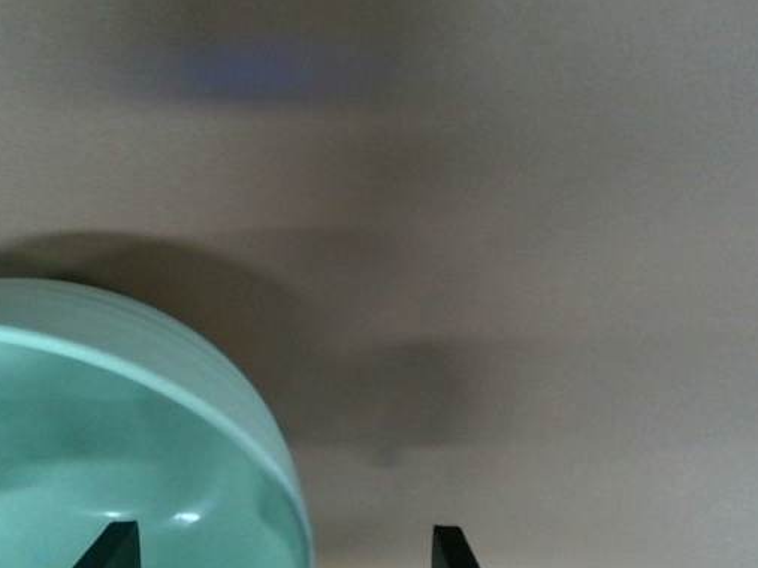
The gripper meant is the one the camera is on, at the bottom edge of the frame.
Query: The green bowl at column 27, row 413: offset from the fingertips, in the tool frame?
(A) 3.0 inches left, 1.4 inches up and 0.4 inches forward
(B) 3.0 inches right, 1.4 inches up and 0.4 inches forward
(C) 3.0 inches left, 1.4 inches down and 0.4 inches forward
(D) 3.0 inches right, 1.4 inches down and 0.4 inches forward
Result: A
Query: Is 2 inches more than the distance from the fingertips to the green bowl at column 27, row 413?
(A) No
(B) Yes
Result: A
